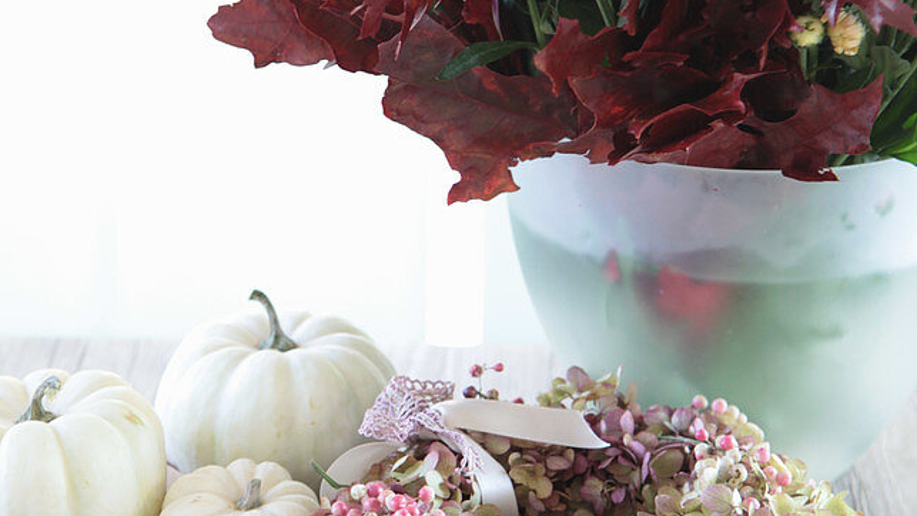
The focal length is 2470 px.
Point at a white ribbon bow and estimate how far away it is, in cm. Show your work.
Location: (452, 428)
Edges: (361, 431), (606, 444)
Size in the image = sqrt((606 - 361)**2 + (444 - 431)**2) = 245 px
True size ~ 9.1 cm
Depth = focal length * true size / size in the image = 2470 * 9.1 / 245 = 91.7 cm
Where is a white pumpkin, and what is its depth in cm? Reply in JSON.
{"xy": [37, 481], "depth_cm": 90.2}
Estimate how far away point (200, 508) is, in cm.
92.0
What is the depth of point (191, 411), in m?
0.98
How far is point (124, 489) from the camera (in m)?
0.92
